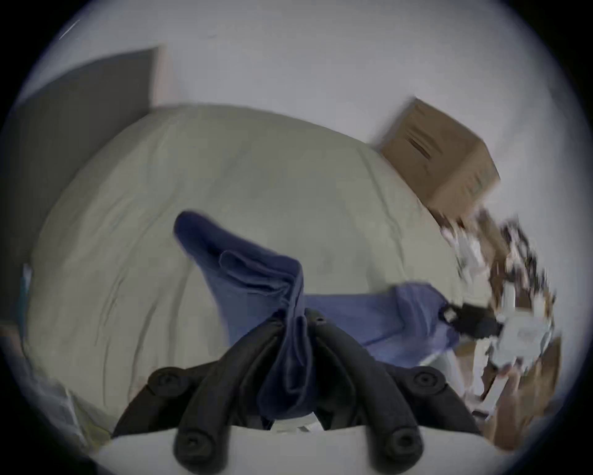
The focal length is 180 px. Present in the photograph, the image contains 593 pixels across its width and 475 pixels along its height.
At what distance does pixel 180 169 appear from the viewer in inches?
14.42

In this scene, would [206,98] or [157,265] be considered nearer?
[157,265]

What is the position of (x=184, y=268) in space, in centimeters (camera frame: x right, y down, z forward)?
(-18.2, 5.0, 24.5)

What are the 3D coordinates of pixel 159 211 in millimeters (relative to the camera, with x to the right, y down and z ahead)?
(-278, -55, 285)

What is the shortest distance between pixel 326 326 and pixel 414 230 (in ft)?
2.049

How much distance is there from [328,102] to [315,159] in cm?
54.0

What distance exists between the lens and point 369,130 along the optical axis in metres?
0.968

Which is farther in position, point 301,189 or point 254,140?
point 254,140

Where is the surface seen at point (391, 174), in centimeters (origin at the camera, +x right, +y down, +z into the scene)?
(51.3, -34.5, 83.1)

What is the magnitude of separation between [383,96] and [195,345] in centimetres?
134.4

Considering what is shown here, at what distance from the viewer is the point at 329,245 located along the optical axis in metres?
0.373

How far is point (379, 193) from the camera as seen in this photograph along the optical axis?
0.615 m

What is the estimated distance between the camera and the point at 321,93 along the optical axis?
756mm

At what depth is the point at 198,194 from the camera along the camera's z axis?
0.342 metres

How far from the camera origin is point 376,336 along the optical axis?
10.12 inches

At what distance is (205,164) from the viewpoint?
406mm

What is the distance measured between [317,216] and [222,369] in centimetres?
38.5

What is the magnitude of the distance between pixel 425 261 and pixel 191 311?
0.619m

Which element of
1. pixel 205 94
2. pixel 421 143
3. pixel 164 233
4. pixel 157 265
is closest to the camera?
pixel 157 265

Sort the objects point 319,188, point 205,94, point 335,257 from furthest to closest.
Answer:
point 205,94 > point 319,188 > point 335,257

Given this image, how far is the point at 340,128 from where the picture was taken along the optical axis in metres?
0.950

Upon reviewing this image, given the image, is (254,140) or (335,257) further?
(254,140)

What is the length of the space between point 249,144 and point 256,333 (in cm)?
59.6
